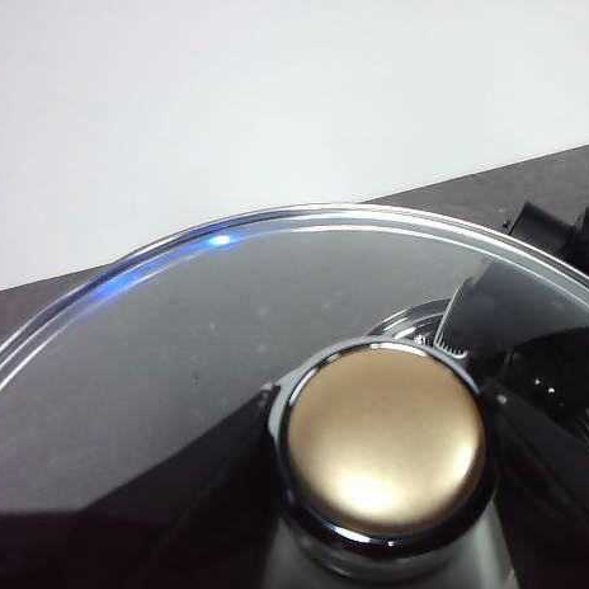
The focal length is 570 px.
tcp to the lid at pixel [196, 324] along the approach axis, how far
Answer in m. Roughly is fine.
0.06m along the approach axis.
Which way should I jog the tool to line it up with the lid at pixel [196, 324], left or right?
That's left.
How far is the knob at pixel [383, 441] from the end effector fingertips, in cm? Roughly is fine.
Looks like 3cm.
